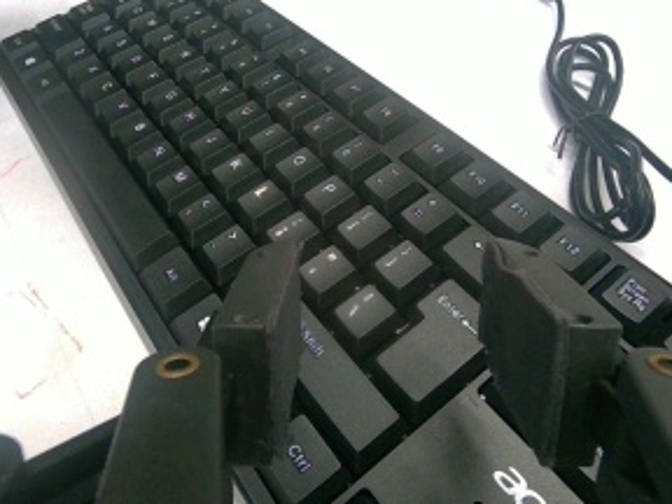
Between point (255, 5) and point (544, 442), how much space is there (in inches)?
9.60

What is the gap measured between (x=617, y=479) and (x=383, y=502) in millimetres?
66

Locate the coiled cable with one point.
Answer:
[598,148]

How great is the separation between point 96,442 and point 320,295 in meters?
0.091

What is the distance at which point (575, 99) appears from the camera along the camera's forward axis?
0.210 m

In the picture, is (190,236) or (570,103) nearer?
(190,236)

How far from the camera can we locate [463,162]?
0.178m

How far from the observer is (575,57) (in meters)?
0.231

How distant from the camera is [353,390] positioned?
134 millimetres

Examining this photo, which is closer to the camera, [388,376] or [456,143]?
[388,376]

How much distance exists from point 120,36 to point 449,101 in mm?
163

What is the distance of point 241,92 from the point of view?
0.213 meters

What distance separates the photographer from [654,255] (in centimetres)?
17.2

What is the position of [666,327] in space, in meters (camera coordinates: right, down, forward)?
(0.089, 0.020, 0.134)

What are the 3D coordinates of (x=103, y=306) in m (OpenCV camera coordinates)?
(-0.083, 0.019, 0.182)

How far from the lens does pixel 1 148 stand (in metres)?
0.240

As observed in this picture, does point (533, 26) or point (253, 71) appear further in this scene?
point (533, 26)

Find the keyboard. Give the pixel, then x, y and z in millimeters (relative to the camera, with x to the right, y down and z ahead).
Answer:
[239,148], at (-38, -41, 200)

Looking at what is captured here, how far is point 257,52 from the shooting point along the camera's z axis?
23.6 cm
